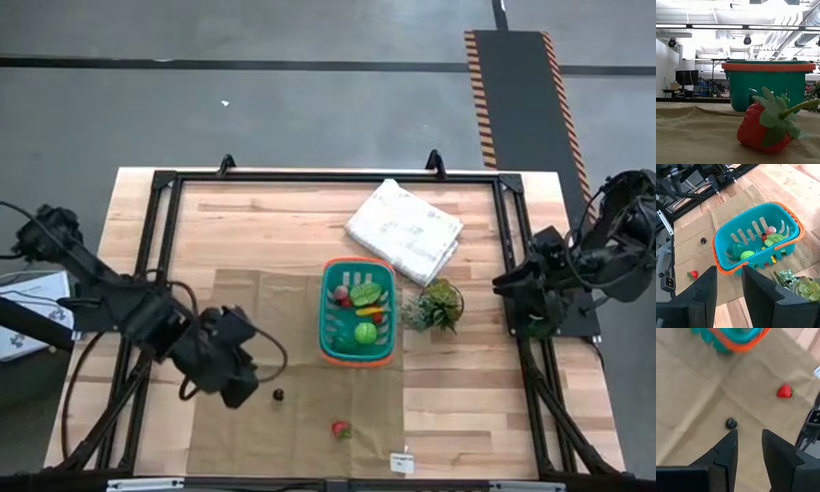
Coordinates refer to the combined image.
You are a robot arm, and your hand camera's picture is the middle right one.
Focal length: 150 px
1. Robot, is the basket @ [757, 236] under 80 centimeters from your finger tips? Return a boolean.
true
